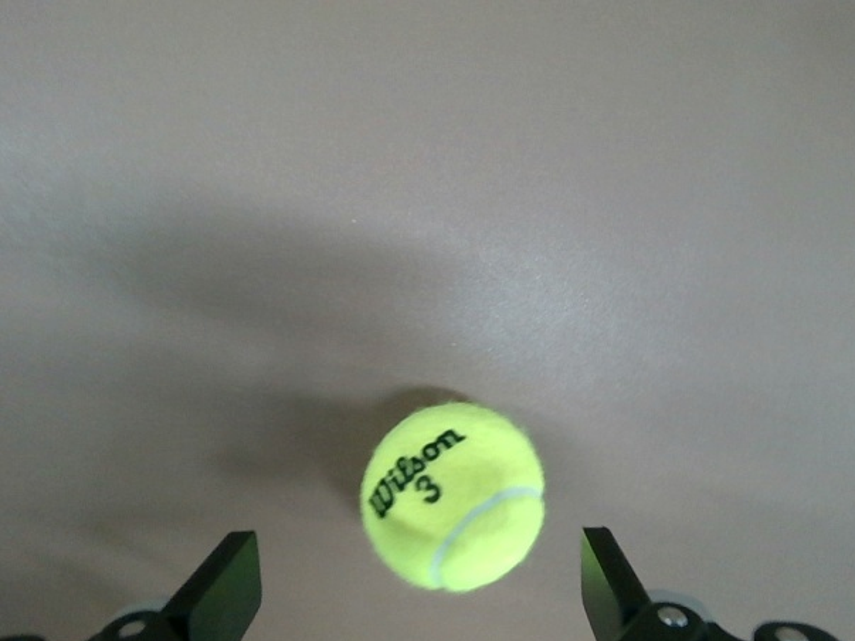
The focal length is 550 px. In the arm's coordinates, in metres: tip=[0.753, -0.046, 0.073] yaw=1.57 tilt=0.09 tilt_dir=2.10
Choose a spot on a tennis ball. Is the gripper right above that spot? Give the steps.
Tennis ball: at (451, 506)
Spot straight below the gripper: (419, 517)
Gap right in the image ≈ 0.011 m
Gap up in the image ≈ 0.004 m
Image right, in the arm's axes = (cos(yaw), sin(yaw)) = (cos(1.57), sin(1.57)) = (0.001, 1.000)
Image up, in the arm's axes = (-sin(yaw), cos(yaw)) = (-1.000, 0.001)
Move = gap right * image right + gap up * image up = 0.011 * (0.001, 1.000) + 0.004 * (-1.000, 0.001) = (-0.004, 0.011) m
Goal = tip + move = (0.753, -0.046) + (-0.004, 0.011) = (0.749, -0.035) m
Length of the move = sqrt((-0.004)^2 + 0.011^2) = 0.012 m
Lined up (within 0.02 m)? 0.012 < 0.02, so yes
